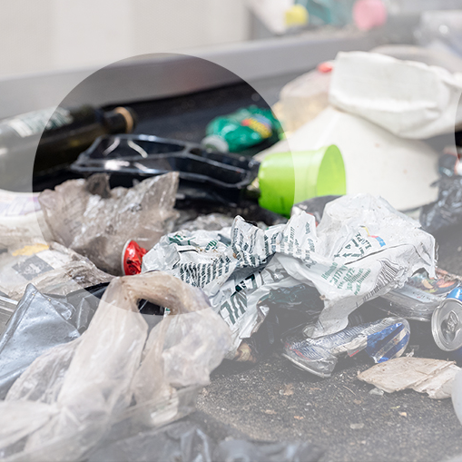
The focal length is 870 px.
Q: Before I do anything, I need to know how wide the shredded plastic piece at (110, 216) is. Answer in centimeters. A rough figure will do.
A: Roughly 15 centimeters.
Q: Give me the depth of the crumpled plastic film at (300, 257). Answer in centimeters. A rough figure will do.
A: It's roughly 84 centimeters from the lens.
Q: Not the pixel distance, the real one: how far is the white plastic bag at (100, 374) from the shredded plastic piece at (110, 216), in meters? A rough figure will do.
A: approx 0.34 meters
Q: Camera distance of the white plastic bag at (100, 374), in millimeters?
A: Roughly 729 millimeters from the viewpoint.
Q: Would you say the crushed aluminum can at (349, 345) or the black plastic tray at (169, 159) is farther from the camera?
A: The black plastic tray, by depth.
